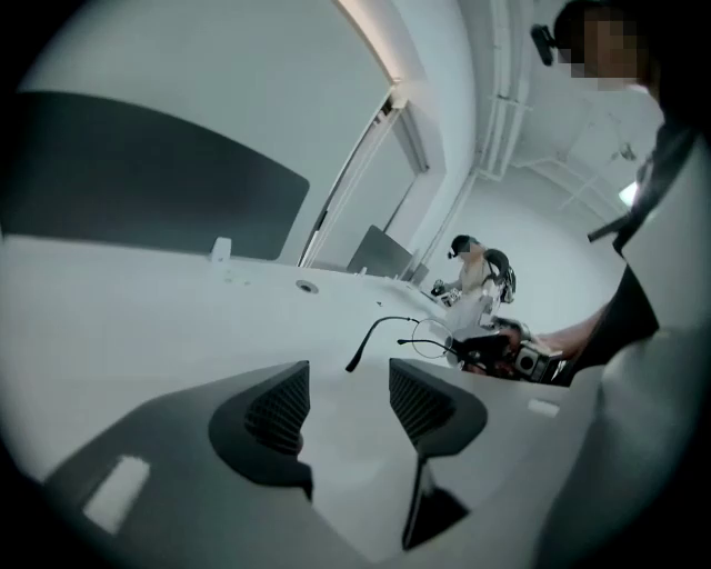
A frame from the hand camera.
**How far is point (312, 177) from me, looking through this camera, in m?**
0.571m

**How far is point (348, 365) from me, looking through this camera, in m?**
0.267m

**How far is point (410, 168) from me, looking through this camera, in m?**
1.129m

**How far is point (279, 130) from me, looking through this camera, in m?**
0.377m

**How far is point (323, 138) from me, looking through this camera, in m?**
0.497m

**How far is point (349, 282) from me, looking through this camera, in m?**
0.671m

